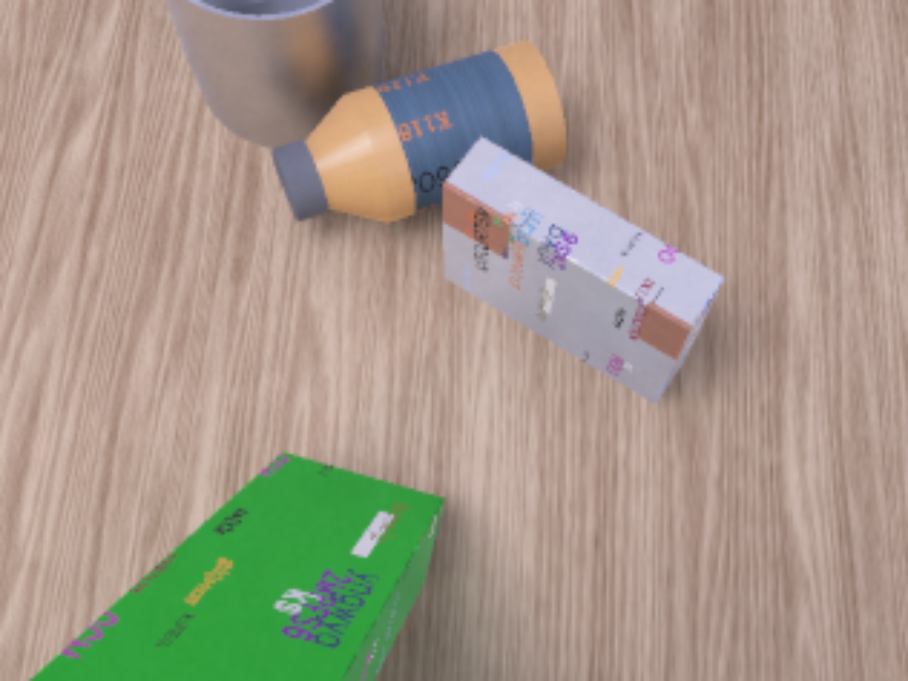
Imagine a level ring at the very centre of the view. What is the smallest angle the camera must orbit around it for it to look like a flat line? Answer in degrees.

Approx. 64°

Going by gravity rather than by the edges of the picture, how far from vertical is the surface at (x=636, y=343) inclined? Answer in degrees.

Approx. 0°

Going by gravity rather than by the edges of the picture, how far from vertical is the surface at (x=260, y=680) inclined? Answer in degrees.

Approx. 39°

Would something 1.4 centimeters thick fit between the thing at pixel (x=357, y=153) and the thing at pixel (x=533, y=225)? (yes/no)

No

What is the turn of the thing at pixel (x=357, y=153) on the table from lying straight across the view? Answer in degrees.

Approx. 22°

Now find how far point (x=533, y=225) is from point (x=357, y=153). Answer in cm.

Approx. 8.2 centimeters

